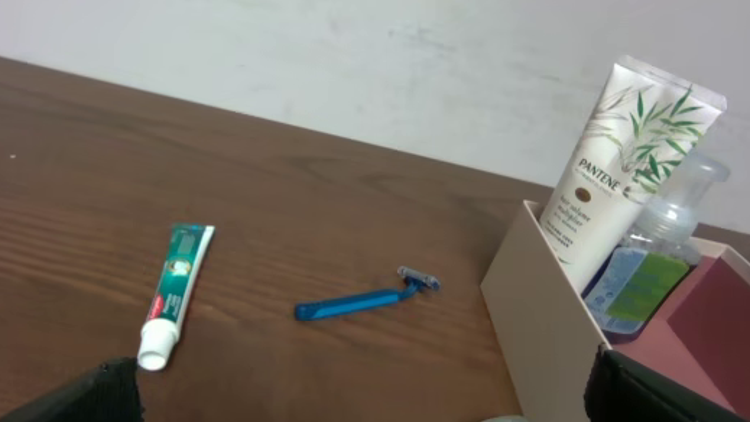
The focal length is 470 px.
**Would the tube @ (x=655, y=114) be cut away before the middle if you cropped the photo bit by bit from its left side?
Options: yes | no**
no

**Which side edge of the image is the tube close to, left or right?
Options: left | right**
right

